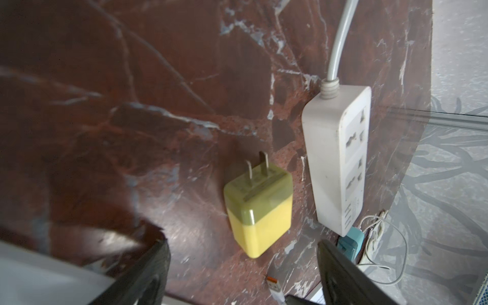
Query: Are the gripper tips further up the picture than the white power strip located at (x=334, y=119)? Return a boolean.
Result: false
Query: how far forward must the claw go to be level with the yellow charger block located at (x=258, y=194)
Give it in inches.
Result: 0.6 in
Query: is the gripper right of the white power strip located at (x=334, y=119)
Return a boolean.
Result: false
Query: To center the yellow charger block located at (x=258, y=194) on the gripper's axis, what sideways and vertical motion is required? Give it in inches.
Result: right by 0.3 in / up by 0.9 in
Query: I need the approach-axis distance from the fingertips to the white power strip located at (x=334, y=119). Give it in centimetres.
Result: 5.4 cm
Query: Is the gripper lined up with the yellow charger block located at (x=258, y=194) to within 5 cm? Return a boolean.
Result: true
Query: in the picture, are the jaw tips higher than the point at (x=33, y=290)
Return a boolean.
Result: true
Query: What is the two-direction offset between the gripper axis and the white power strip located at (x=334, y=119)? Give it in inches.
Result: right by 2.5 in / up by 2.1 in
